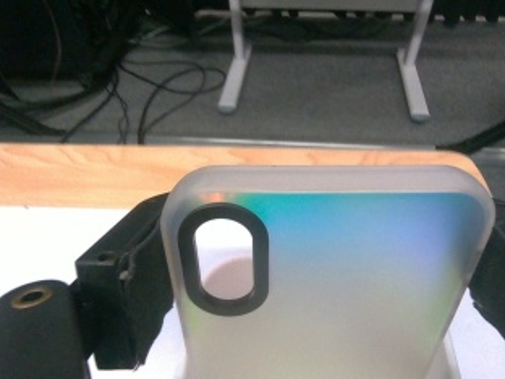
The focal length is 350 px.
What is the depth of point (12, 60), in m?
1.22
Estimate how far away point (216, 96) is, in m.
1.46
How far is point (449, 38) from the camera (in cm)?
178.0
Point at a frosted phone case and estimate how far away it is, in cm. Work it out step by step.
Location: (331, 276)
Endpoints: (170, 276), (471, 276)
Size in pixels = 471 - 170 = 301 px
Real size ~ 6.5 cm
Depth = focal length * real size / size in pixels = 350 * 6.5 / 301 = 7.6 cm
